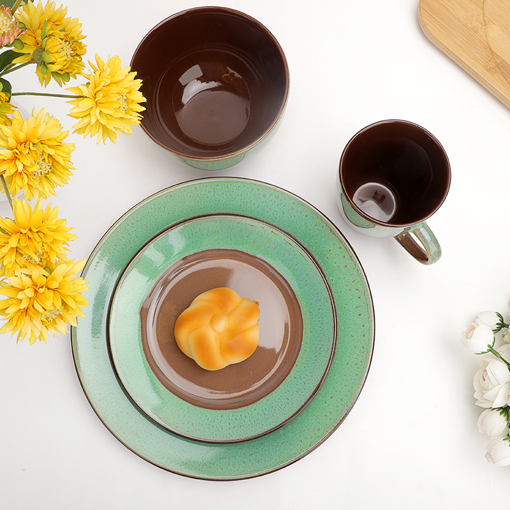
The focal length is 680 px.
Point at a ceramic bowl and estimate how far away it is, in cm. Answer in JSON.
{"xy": [211, 86], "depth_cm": 60.9}
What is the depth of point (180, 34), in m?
0.577
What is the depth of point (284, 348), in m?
0.576
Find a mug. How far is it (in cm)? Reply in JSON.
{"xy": [394, 185], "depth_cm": 61.2}
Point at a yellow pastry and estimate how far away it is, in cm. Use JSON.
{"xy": [218, 328], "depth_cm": 56.5}
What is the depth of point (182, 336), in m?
0.568
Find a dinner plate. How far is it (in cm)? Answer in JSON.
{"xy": [344, 345], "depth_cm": 56.5}
